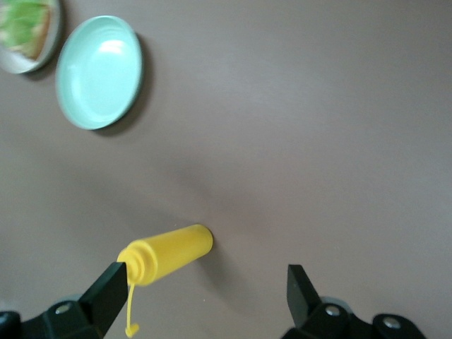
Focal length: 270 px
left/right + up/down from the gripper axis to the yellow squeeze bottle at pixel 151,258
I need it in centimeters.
7 centimeters to the left, then 4 centimeters down.
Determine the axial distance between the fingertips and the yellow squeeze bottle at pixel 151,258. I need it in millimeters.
116 millimeters.
